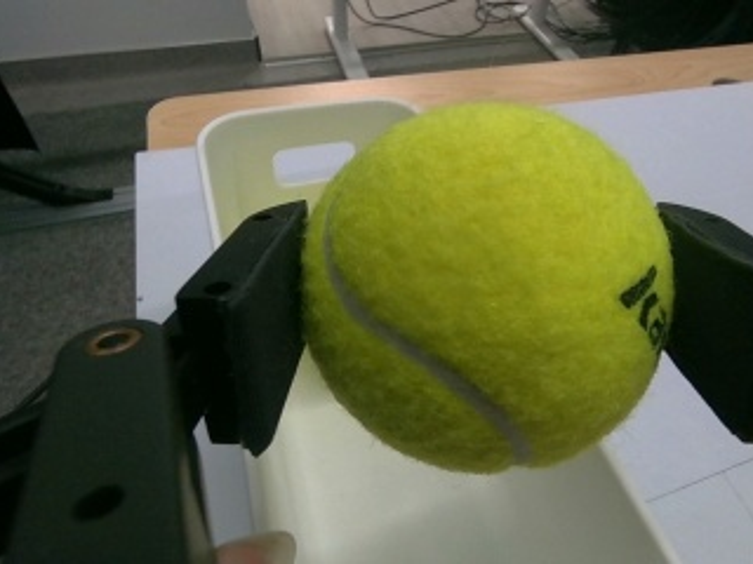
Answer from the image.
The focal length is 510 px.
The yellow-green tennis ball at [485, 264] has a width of 5 cm.
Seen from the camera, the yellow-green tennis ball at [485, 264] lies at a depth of 6 cm.
